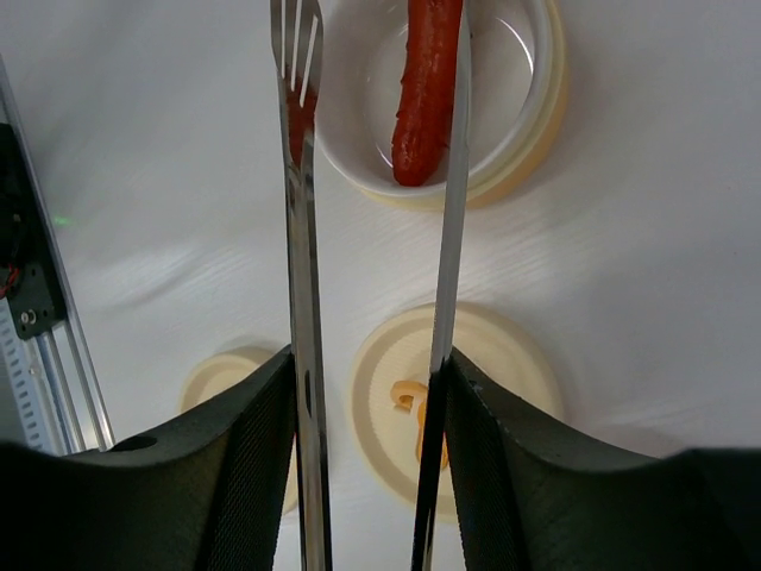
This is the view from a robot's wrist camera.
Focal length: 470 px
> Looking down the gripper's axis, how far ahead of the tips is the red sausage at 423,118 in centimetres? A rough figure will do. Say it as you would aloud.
twelve centimetres
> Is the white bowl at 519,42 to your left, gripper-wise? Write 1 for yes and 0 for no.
0
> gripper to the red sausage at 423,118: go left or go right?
right
